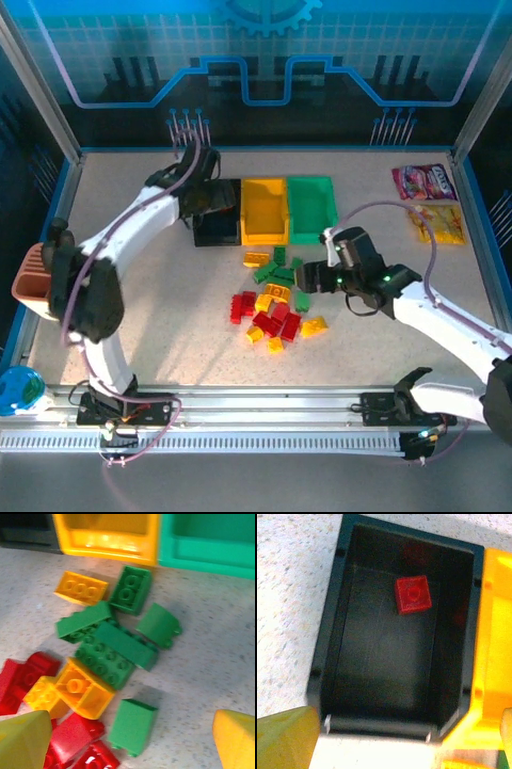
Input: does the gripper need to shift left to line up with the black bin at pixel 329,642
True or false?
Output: True.
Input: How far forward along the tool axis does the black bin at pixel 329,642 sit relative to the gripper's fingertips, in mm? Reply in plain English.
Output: Close to 74 millimeters.
